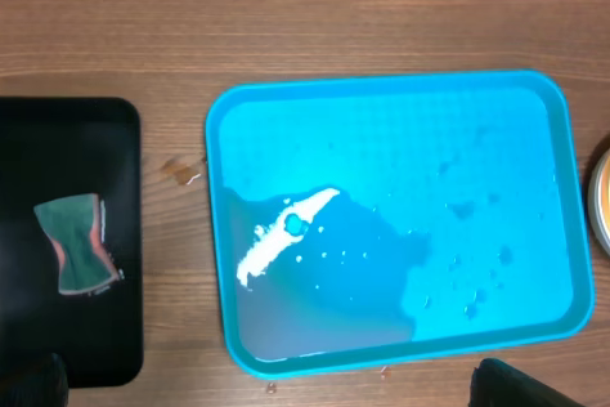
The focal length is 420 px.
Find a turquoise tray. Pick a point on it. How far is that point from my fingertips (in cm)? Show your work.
Where the fingertips would meet: at (264, 377), depth ~ 9.5 cm
Turquoise tray: at (400, 238), depth ~ 45.7 cm
Forward = object depth - fingertip depth = 45.7 - 9.5 = 36.2 cm
Right of the fingertips ~ 14.5 cm
Down from the fingertips ~ -2.3 cm
Total distance = sqrt(forward**2 + right**2 + down**2) = sqrt(36.2**2 + 14.5**2 + (-2.3)**2) = 39.1 cm
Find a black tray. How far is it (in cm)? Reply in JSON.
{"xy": [28, 151], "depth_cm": 41.9}
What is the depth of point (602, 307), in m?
0.482
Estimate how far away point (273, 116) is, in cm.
45.0
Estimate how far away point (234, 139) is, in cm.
44.4
